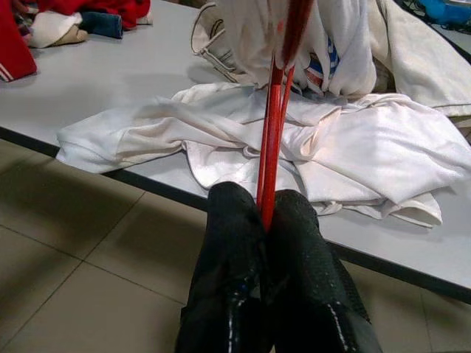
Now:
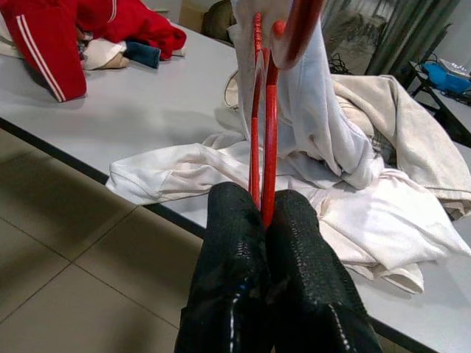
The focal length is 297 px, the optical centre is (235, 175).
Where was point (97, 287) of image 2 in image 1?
[111, 281]
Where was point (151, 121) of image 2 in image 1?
[113, 89]
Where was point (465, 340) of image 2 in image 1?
out of view
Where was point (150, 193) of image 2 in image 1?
[106, 158]
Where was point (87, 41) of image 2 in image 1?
[33, 15]
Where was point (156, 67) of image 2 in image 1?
[119, 37]
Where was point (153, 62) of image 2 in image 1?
[115, 31]
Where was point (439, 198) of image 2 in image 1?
[450, 116]
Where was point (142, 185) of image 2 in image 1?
[95, 150]
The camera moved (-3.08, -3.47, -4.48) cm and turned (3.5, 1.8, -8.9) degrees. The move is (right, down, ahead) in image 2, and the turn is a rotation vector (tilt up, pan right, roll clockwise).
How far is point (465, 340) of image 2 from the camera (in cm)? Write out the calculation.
In image 1: out of view, so can't triangulate
Depth by eye ≈ 27.1 cm
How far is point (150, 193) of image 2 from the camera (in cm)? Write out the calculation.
In image 1: (106, 158)
Lens distortion: small
Without the rotation = (106, 158) rotated by (-3.5, -1.8, 8.9) degrees = (98, 155)
Disparity in x = 98 - 150 = -52 px
Pixels from centre = 98 - 235 = -137 px
Depth = (focal length · move right - pixels from centre · move ahead) / disparity = (297 · (-3.08) - (-137) · (-4.48)) / (-52) = (-914.76 - 613.76) / (-52) = -1528.52 / (-52) = 29.4 cm
